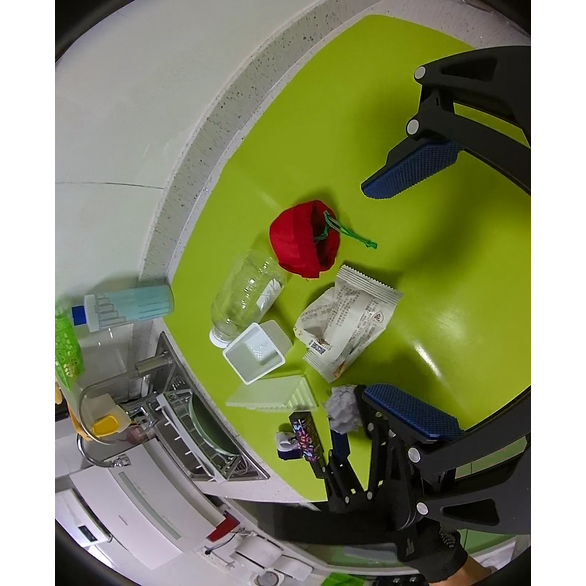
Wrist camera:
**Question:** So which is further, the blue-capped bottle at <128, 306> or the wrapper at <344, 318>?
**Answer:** It would be the blue-capped bottle.

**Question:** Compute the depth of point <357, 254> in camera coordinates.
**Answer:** Around 20.7 cm.

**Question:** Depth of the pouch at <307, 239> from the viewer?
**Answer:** It's 17.5 cm away.

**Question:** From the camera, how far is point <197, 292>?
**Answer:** 33.7 cm or so.

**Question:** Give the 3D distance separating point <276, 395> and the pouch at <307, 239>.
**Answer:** 16.8 cm

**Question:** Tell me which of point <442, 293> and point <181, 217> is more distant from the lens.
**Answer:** Point <181, 217> is farther.

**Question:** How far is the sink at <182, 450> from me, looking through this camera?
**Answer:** Estimated at 73.0 cm.

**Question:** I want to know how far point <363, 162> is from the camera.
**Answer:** Approximately 18.9 cm.

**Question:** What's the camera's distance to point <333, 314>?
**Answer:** Maybe 19.3 cm.

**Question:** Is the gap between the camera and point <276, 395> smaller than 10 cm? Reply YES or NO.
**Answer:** NO

